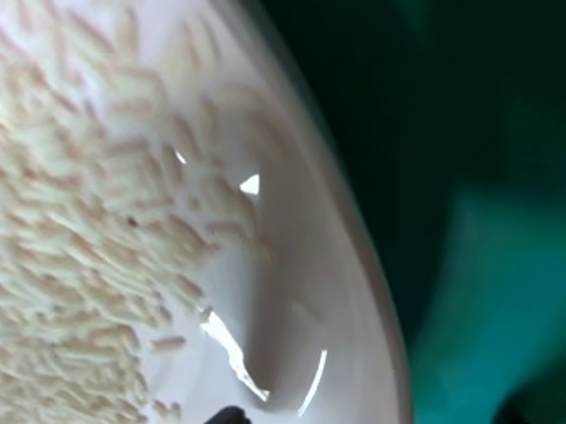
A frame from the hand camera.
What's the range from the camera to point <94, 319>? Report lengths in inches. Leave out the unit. 3.4
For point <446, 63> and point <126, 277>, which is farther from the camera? point <126, 277>
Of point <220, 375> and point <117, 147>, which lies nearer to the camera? point <117, 147>
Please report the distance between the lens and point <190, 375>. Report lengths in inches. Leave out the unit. 3.7
